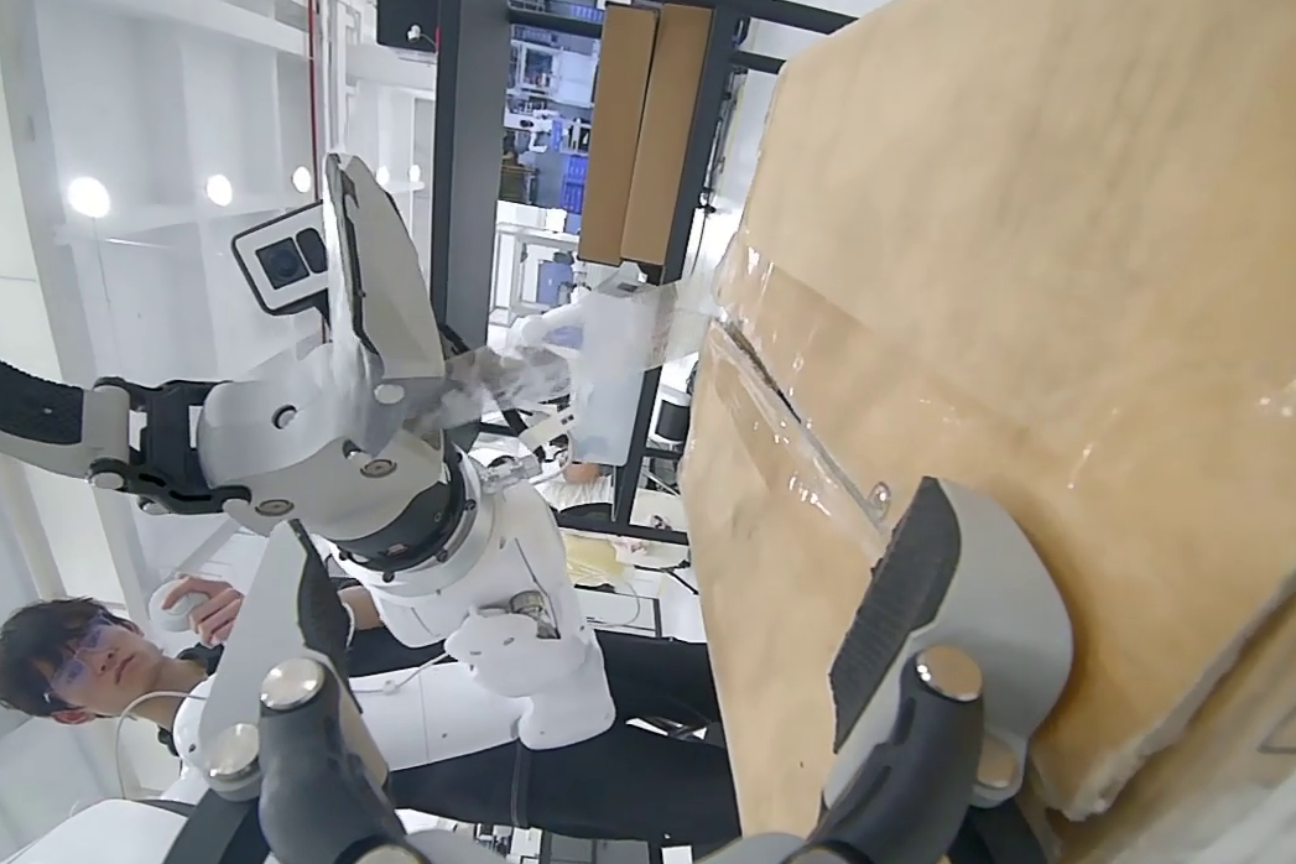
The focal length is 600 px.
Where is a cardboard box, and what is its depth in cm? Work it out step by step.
Location: (626, 25)
Edge pixels: (596, 261), (632, 6)
Apparent span = sqrt((632 - 596)**2 + (261 - 6)**2) = 258 px
Physical span ~ 30.4 cm
Depth = focal length * physical span / apparent span = 600 * 30.4 / 258 = 70.7 cm
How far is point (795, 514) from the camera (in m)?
0.186
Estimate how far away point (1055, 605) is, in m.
0.078
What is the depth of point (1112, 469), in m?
0.080
